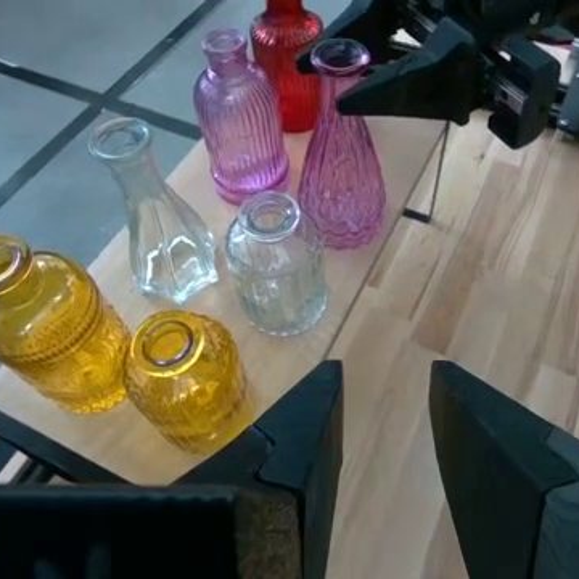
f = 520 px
When the yellow vase at 44,322 and the red vase at 287,26 are compared, the object closer to the robot's fingertips is the yellow vase.
The pink ribbed vase at 234,95 is the target; the vertical direction the yellow vase at 44,322 needs to travel in the image is up.
In this photo, the way the pink ribbed vase at 234,95 must go, left or right, to reach the yellow vase at 44,322 is left.
